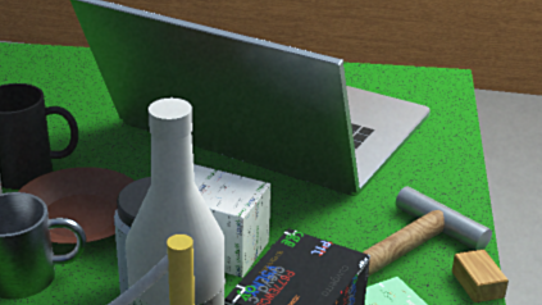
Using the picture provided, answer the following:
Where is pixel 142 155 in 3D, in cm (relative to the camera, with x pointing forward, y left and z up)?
(117.9, 16.1, -0.4)

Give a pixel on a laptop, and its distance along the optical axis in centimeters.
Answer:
(249, 95), 105.8 centimeters

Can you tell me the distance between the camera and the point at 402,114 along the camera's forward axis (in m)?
1.259

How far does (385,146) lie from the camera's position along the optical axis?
3.897 feet

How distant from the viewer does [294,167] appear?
112.7 centimetres

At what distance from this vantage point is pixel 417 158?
118.9cm

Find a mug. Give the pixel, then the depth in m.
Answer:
(23,132), 1.070 m

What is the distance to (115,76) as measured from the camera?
3.822 ft

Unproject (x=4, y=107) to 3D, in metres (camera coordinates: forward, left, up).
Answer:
(1.123, 0.322, 0.056)

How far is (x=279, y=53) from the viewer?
3.198ft

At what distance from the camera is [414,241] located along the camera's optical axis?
1010 millimetres

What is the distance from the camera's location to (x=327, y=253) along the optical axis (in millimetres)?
724
